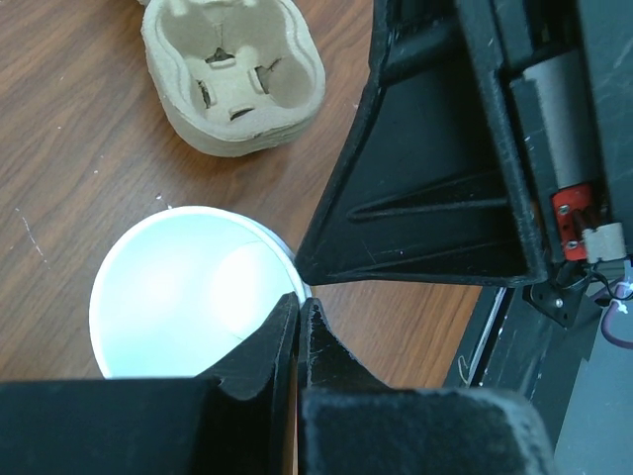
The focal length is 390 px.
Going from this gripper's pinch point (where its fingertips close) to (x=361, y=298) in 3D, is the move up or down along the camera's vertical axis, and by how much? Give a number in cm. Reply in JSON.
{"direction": "down", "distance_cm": 2.5}

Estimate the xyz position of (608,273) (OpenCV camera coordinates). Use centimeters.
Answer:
(32.9, 3.8, 43.8)

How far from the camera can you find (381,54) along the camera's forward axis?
84 mm

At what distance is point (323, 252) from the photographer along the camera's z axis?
13.2cm

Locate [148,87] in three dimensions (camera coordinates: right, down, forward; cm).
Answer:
(-13.3, -11.7, 29.1)

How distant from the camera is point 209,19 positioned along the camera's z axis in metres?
0.252

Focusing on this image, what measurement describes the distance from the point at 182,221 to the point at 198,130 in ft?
0.312

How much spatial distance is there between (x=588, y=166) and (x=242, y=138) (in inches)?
7.51

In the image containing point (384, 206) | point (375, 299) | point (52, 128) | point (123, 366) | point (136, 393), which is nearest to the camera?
point (136, 393)

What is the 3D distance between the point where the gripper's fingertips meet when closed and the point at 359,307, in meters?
0.191

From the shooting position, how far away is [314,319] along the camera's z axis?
115 millimetres

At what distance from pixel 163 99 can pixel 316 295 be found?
18.1cm

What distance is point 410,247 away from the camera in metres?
0.119

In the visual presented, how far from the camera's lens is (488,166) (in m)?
0.099

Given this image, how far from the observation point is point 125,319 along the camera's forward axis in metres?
0.155

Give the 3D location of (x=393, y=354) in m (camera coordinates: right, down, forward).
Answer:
(0.062, 0.100, 0.338)

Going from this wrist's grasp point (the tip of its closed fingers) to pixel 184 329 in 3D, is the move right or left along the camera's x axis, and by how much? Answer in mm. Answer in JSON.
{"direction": "left", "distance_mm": 52}

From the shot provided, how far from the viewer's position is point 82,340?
252 mm

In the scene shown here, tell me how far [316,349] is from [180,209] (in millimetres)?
84

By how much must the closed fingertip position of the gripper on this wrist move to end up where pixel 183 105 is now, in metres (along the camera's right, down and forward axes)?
(-0.073, -0.103, 0.075)

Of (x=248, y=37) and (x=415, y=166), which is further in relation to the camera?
(x=248, y=37)

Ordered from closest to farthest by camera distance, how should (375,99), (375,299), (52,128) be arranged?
1. (375,99)
2. (52,128)
3. (375,299)

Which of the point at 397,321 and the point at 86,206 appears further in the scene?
the point at 397,321

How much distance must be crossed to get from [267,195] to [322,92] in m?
0.096

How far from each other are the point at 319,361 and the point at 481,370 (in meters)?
0.344

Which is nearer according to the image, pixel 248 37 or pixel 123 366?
pixel 123 366

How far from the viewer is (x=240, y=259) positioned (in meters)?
0.169
